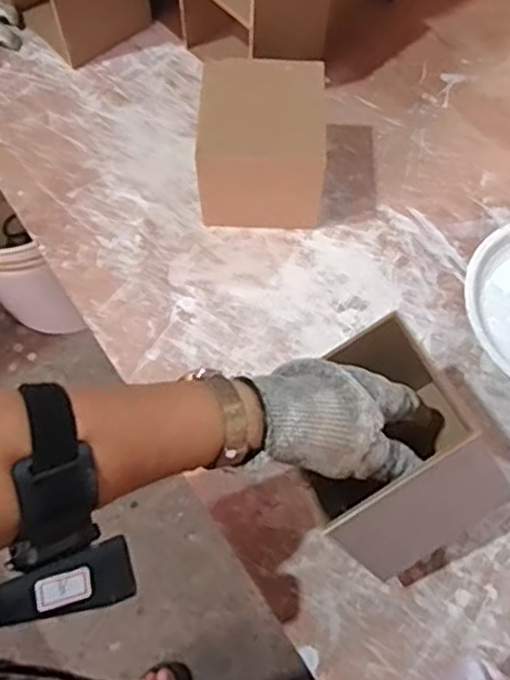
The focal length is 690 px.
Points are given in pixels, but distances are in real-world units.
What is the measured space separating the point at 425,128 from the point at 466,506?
1.311 ft

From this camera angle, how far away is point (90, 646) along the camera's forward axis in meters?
1.224

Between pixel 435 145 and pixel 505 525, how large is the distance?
372 millimetres

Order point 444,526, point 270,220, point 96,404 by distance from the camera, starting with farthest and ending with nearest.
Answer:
point 270,220
point 444,526
point 96,404

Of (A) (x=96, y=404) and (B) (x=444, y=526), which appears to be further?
(B) (x=444, y=526)

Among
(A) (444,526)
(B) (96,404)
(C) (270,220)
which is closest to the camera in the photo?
(B) (96,404)

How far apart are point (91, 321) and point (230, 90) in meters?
0.232

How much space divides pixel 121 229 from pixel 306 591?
350 mm

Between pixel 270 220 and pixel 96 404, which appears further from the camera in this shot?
pixel 270 220

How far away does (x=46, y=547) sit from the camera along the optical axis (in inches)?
14.00

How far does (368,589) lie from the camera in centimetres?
53.8

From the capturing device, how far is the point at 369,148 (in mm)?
683

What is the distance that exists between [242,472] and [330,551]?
0.088 metres

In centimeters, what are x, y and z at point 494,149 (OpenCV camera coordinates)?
(25.4, -20.2, 68.9)

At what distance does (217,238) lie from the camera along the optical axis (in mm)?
649

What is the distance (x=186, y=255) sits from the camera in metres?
0.638

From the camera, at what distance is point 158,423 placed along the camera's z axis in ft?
1.235

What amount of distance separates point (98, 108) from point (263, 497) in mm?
427

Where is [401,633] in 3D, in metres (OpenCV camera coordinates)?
(0.107, 0.205, 0.526)

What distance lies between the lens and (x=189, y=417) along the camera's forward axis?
382 mm

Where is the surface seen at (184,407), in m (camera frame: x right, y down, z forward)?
(-0.037, 0.034, 0.384)

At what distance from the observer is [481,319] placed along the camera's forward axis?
0.558 metres

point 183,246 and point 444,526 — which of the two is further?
point 183,246
